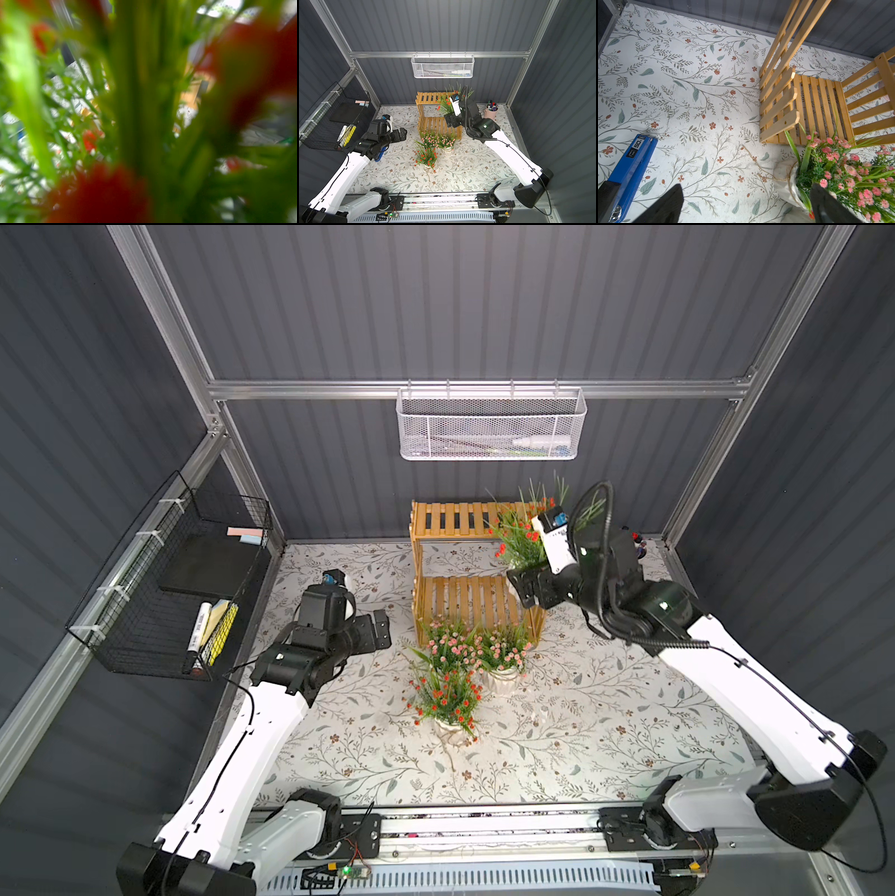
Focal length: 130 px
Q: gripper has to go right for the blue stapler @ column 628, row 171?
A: no
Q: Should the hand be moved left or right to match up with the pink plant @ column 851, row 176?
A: Pretty sure it's right.
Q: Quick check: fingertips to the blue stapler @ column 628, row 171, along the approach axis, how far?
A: Around 9.8 centimeters forward.
